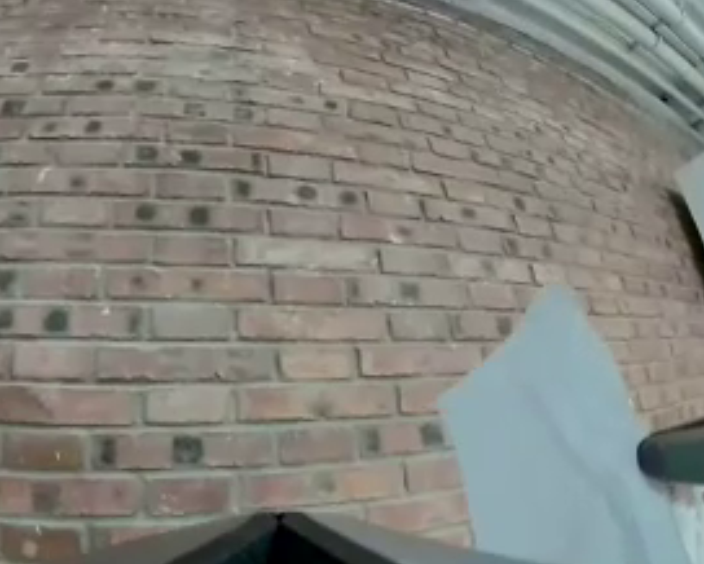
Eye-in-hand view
Along the camera's viewing axis, the spot at x=327, y=53 is 87 centimeters out.
As far as I can tell, the spot at x=614, y=234 is 104 centimeters from the camera.
Between the spot at x=99, y=203 and the spot at x=22, y=270, the nearer to the camera turns out to be the spot at x=22, y=270.
Along the camera's viewing axis, the spot at x=223, y=205 is 60 centimeters out.
From the lens, the spot at x=604, y=216 is about 105 centimeters away.
From the lens, the spot at x=216, y=174 is about 61 centimeters away.
Measured point to point, the spot at x=327, y=53 and the spot at x=216, y=174 are 48 centimeters apart.
